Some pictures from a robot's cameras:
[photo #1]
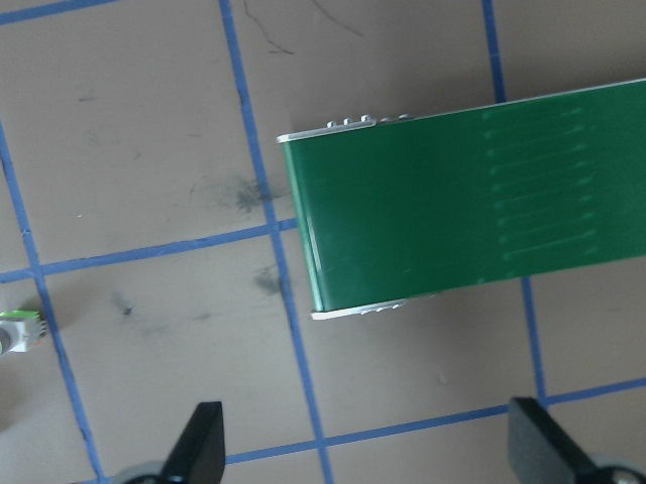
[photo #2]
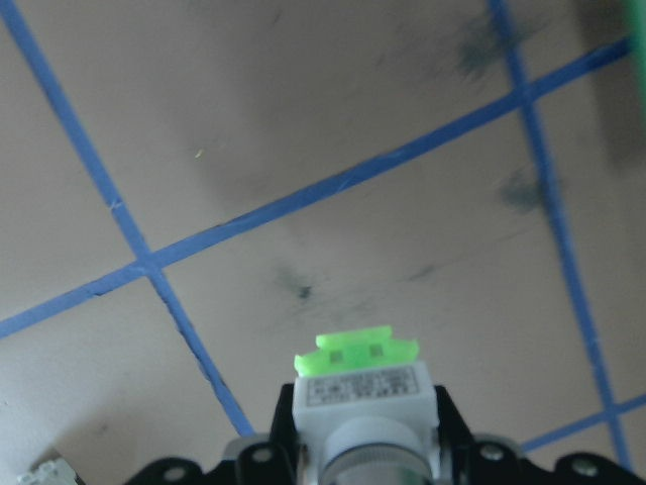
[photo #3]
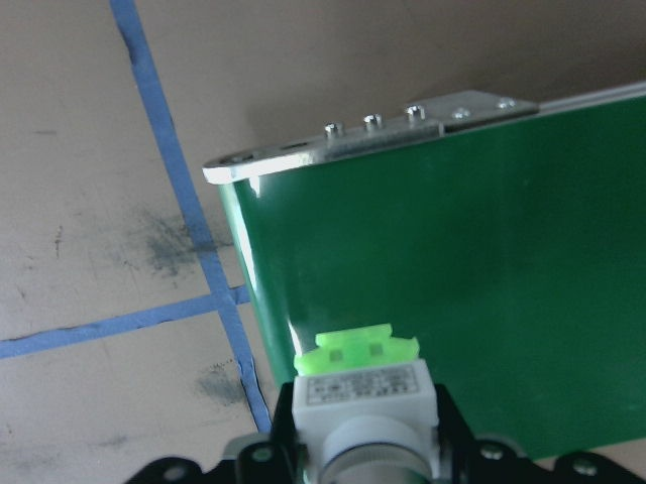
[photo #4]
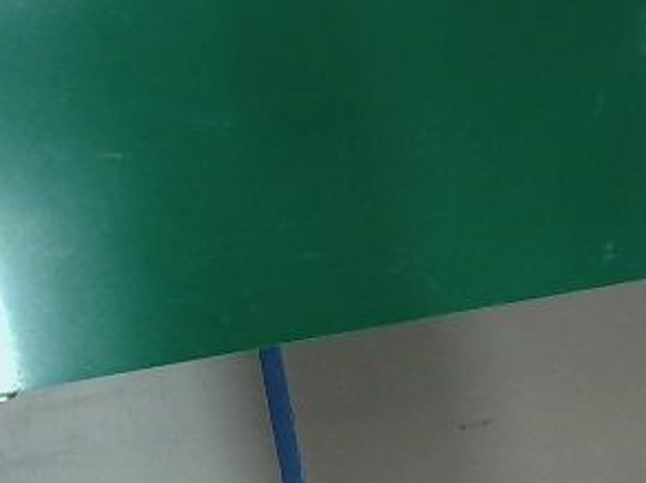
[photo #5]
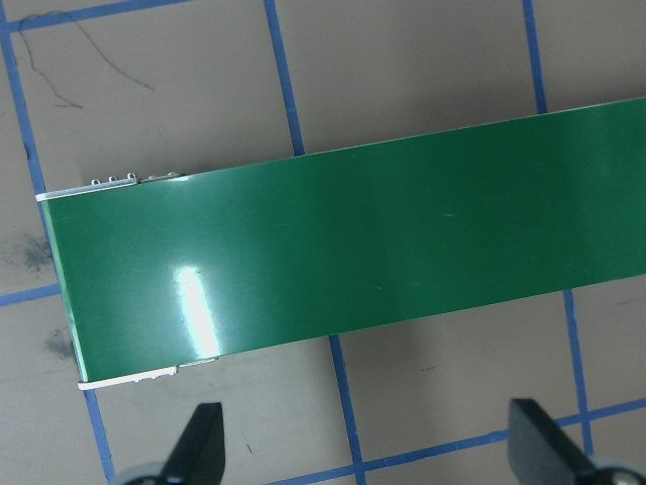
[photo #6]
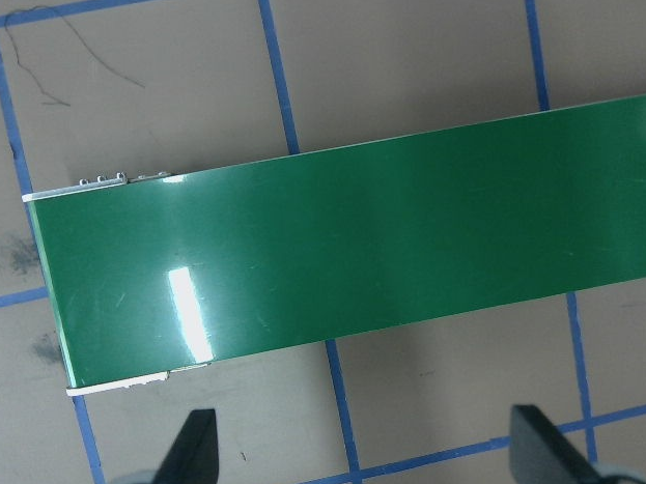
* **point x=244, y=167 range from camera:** 37 cm
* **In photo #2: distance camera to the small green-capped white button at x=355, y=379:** 13 cm
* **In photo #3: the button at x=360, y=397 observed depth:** 12 cm
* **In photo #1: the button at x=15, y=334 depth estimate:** 44 cm
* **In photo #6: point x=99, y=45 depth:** 43 cm
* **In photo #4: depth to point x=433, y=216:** 39 cm
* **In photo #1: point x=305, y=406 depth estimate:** 49 cm
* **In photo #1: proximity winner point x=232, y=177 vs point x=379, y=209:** point x=379, y=209
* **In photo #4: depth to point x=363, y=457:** 47 cm
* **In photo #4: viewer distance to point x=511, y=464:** 48 cm
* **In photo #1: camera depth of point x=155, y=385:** 49 cm
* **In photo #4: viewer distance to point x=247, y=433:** 47 cm
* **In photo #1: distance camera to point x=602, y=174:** 39 cm
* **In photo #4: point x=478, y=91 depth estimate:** 38 cm
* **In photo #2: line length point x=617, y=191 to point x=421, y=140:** 13 cm
